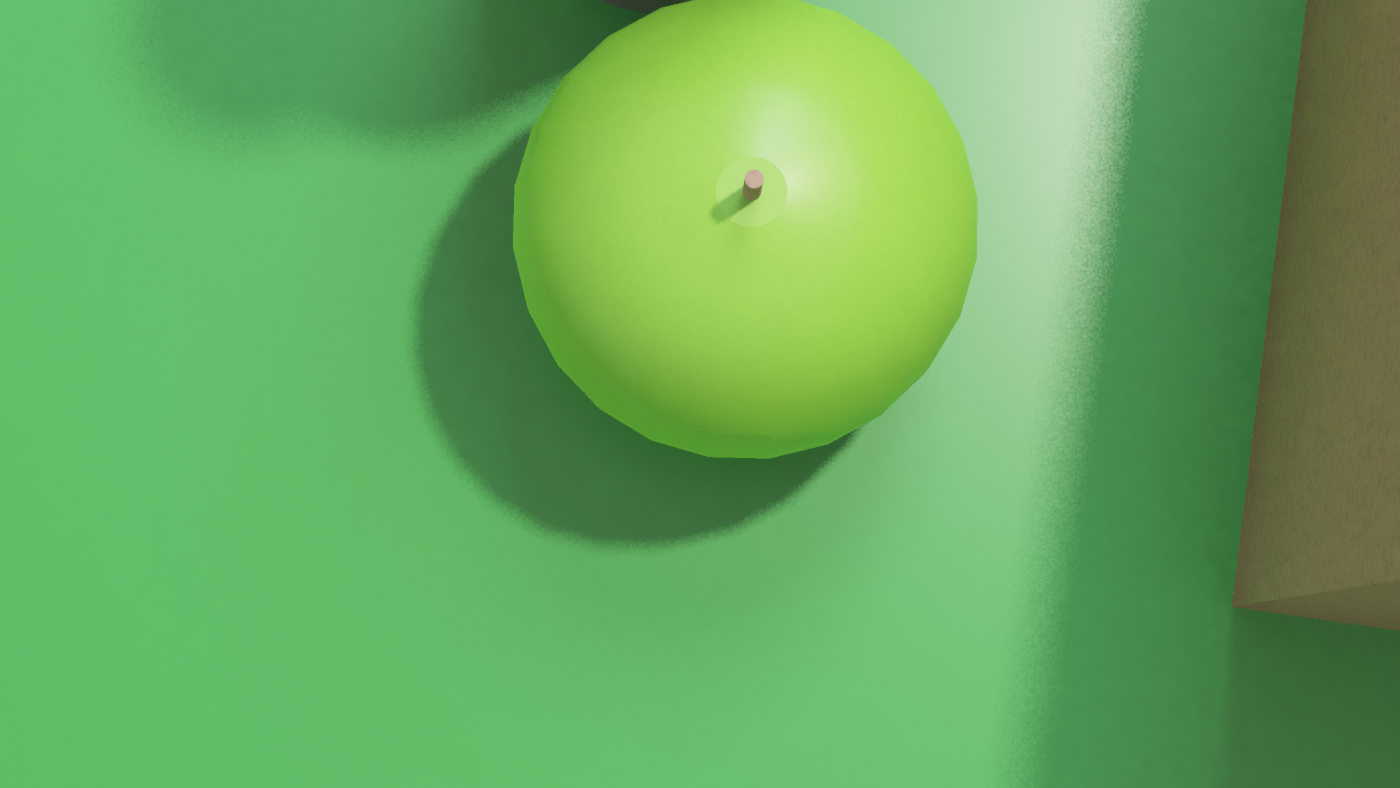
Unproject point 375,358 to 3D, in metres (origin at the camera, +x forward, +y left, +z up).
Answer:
(0.468, 0.049, 0.005)

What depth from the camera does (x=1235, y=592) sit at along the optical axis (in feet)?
1.524

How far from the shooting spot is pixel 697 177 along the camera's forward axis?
410 mm

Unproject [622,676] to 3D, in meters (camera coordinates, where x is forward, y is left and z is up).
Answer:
(0.463, 0.012, -0.042)

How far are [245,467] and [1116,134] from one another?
0.466 feet

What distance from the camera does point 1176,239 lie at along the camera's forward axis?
0.471 m

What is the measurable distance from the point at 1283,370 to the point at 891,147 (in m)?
0.076

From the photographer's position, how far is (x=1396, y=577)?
363 mm

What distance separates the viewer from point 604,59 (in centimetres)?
42.6

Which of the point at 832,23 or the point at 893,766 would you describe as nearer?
the point at 832,23

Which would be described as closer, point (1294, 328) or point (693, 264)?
point (693, 264)

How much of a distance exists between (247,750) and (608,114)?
0.115 meters

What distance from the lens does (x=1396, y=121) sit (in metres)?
0.399

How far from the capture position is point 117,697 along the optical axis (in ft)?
1.516

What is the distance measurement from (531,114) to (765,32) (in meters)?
0.063

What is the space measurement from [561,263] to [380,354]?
5.8 centimetres

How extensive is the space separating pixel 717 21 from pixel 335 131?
77 millimetres

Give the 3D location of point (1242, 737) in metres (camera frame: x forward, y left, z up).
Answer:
(0.464, -0.082, -0.052)

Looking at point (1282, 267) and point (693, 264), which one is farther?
point (1282, 267)

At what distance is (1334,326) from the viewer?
0.419 meters

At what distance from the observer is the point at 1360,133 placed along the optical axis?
0.420m
